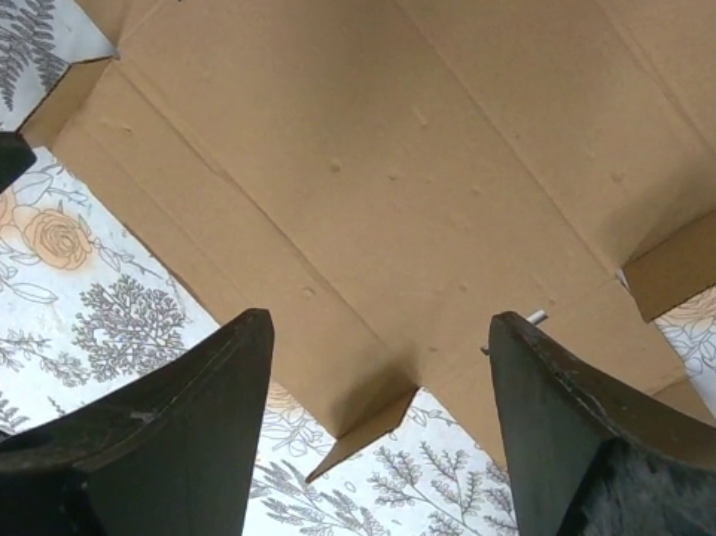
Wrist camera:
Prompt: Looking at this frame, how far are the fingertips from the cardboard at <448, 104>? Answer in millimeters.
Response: 104

